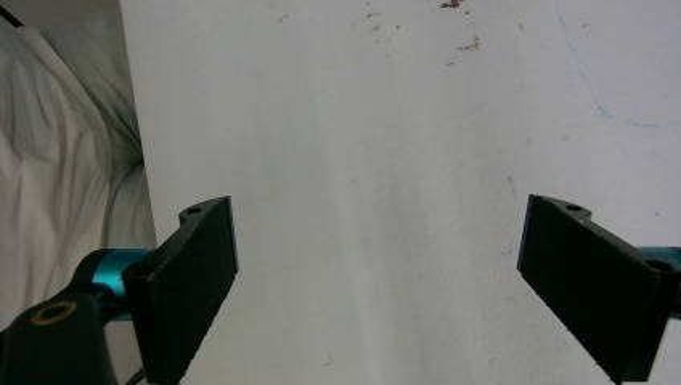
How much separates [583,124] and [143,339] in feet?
0.826

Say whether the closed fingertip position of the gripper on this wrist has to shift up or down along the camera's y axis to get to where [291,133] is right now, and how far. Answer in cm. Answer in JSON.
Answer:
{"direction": "up", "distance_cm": 4.6}

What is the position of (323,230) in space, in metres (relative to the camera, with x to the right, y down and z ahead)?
(-0.011, 0.025, 0.228)

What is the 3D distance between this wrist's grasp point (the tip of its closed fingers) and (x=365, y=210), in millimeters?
115

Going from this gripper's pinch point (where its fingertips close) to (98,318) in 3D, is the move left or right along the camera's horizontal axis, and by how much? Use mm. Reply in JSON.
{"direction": "left", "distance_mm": 49}

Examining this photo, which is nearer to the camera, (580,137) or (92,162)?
(580,137)

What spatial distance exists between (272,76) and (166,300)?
209mm

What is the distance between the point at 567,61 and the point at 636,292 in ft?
0.685

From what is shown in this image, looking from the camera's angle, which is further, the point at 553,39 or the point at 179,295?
the point at 553,39

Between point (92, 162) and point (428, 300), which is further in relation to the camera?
point (92, 162)

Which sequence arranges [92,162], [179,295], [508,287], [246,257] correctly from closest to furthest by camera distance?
[179,295] → [508,287] → [246,257] → [92,162]

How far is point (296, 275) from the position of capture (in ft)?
0.744

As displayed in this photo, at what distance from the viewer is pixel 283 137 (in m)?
0.240

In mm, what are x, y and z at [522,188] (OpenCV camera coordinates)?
(113, -2, 216)

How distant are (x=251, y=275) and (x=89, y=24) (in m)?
0.384

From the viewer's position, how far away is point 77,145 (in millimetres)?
355

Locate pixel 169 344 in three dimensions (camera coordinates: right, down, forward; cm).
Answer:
(-3.3, 2.9, 6.7)

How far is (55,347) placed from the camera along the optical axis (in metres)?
0.052

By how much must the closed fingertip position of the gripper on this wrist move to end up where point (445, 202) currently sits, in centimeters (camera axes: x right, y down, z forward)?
(5.8, 0.0, 10.8)

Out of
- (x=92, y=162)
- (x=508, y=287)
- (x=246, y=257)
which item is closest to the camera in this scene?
(x=508, y=287)

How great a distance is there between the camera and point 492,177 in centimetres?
21.9

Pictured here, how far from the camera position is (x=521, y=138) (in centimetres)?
22.0

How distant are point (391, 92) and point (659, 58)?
165mm

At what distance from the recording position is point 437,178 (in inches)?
8.79

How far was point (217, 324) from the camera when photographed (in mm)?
229

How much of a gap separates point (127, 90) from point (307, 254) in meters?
0.327

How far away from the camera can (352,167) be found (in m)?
0.231
